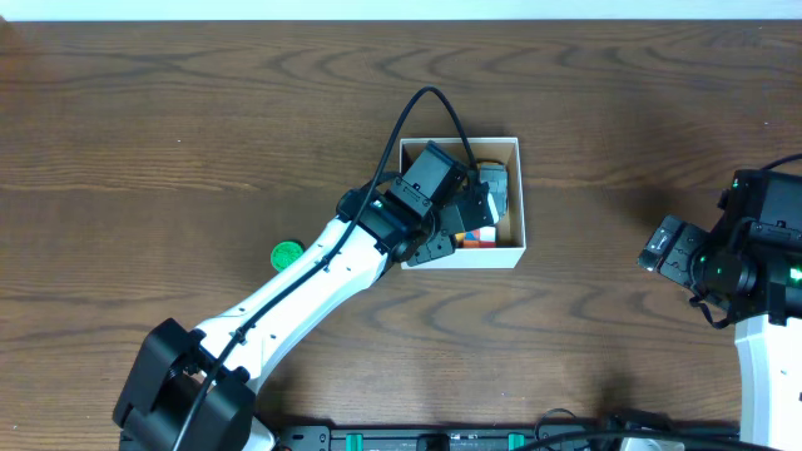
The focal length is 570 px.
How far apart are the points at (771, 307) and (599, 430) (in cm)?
35.2
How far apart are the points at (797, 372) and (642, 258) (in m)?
0.254
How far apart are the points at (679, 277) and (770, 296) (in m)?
0.192
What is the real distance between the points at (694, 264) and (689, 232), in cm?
4.2
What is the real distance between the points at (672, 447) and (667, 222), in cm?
25.4
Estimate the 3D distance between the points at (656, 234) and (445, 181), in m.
0.261
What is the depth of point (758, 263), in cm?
46.3
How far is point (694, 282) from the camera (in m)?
0.618
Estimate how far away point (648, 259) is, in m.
0.668
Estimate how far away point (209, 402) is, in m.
0.400
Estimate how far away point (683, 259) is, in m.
0.635
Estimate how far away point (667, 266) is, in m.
0.639
